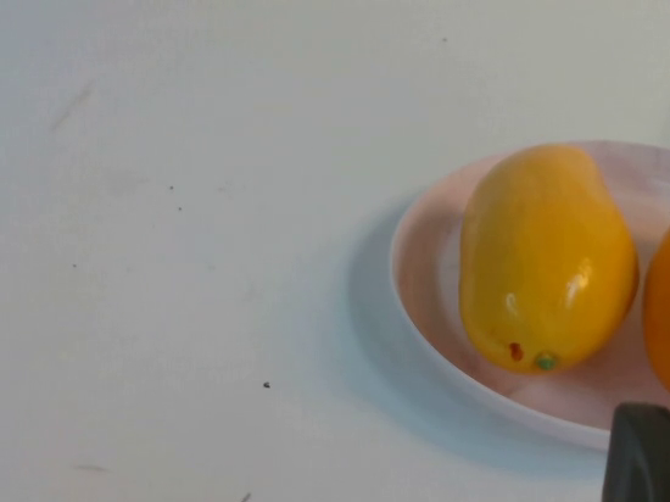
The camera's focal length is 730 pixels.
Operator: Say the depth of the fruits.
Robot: Around 24 centimeters.
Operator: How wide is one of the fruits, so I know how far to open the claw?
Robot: Around 6 centimeters.
